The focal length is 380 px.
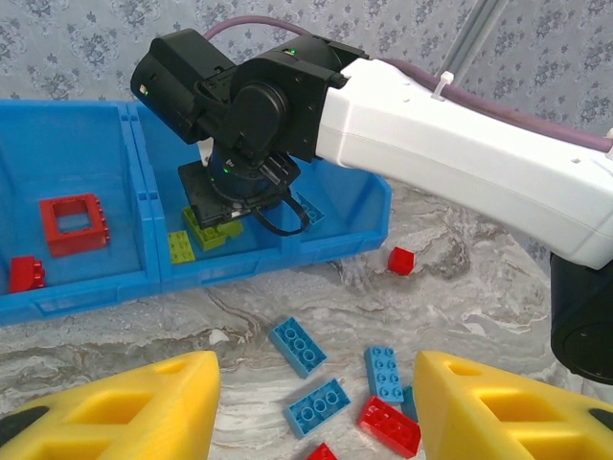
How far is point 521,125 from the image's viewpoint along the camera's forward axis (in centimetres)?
20.8

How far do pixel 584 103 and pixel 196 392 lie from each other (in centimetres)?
80.0

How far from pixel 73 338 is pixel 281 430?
232 millimetres

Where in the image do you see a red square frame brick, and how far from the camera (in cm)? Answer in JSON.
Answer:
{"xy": [73, 223], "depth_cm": 45.4}

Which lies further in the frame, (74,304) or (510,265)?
(510,265)

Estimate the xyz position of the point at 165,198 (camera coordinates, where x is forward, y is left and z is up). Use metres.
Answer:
(0.528, 0.205, 0.045)

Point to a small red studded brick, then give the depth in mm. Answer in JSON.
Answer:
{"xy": [24, 273], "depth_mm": 375}

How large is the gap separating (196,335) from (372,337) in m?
0.216

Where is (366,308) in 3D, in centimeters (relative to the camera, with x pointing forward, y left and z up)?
(51.1, -7.5, -10.5)

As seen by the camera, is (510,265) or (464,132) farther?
(510,265)

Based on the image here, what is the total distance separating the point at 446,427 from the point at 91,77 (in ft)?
2.255

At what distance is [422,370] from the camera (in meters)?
0.086

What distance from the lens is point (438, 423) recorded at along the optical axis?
0.250 feet

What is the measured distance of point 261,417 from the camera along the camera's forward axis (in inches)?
15.09

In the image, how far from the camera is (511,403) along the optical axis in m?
0.069

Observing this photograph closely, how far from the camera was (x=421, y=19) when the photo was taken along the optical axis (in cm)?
74.5

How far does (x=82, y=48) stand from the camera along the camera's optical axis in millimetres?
547

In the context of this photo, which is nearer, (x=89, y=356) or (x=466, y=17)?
(x=89, y=356)

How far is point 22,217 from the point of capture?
0.440 metres
